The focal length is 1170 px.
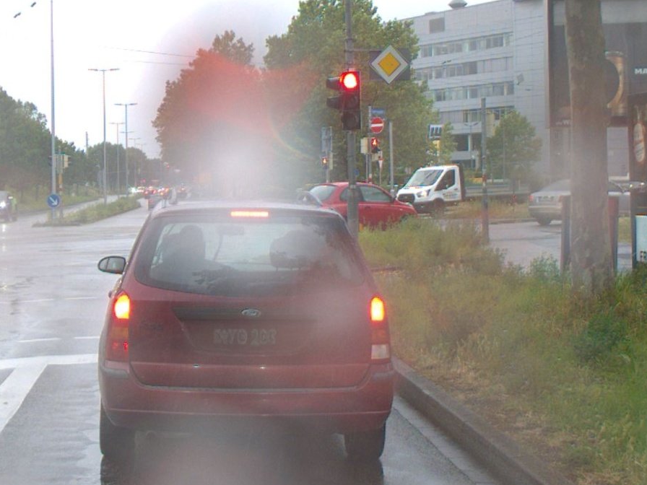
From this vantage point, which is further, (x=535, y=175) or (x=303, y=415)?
(x=535, y=175)

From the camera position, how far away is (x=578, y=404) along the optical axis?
7379 millimetres

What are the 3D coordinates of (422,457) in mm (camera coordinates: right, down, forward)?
(509, 1063, 6202)

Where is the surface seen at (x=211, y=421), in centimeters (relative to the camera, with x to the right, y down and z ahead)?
(-58, 88, 605)

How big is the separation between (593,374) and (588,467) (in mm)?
1084

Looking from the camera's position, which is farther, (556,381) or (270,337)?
(556,381)

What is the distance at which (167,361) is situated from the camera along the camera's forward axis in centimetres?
604

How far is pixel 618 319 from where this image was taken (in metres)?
8.87

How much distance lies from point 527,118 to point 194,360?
8.46ft

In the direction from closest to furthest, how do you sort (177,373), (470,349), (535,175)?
(177,373), (535,175), (470,349)

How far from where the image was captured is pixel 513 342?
917cm

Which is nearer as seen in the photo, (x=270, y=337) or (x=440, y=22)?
(x=270, y=337)

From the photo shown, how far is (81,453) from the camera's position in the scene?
5927mm

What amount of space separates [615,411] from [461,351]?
258 centimetres

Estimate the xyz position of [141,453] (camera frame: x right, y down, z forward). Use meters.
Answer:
(-0.94, 1.04, 6.03)

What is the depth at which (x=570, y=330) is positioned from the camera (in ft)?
34.1

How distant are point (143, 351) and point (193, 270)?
1.58 ft

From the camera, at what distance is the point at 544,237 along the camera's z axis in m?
7.37

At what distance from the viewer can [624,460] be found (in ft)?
23.9

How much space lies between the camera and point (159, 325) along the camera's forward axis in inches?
239

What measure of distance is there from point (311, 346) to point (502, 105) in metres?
2.07

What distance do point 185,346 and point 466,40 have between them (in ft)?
8.75

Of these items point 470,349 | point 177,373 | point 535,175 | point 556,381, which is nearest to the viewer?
point 177,373
